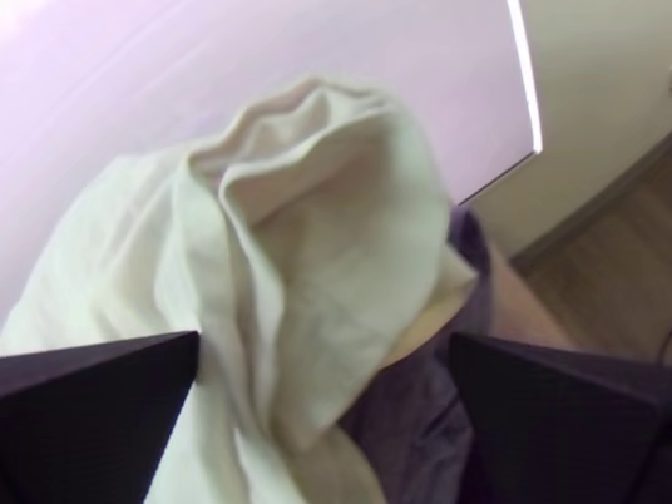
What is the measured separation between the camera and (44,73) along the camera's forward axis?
0.377m

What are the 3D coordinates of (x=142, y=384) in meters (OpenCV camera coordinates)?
(-0.040, 0.028, 0.080)

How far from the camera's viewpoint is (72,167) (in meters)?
0.472

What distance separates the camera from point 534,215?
3.282 ft

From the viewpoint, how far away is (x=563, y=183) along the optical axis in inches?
37.51

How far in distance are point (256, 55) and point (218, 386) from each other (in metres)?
0.459

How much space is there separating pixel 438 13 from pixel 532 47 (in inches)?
8.46

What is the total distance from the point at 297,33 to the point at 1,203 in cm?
45.7

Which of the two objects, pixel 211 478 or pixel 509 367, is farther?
pixel 211 478

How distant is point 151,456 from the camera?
8.2 cm

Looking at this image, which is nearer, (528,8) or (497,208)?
(528,8)

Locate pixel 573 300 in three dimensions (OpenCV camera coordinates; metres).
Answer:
(0.719, 0.152, 1.160)

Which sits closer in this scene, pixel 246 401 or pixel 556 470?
pixel 556 470

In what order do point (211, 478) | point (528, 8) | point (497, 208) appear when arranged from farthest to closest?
point (497, 208) > point (528, 8) > point (211, 478)

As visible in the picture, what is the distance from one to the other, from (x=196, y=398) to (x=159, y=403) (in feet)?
0.064

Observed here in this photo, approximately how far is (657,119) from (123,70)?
4.223 ft

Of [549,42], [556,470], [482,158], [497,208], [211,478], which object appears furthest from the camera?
[497,208]

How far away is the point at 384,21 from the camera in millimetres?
495

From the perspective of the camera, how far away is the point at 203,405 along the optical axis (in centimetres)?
10.5

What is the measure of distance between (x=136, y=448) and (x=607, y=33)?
0.934 m

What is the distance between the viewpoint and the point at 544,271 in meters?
1.225

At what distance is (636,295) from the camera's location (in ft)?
3.572

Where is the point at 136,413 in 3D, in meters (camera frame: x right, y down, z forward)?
(-0.040, 0.033, 0.077)
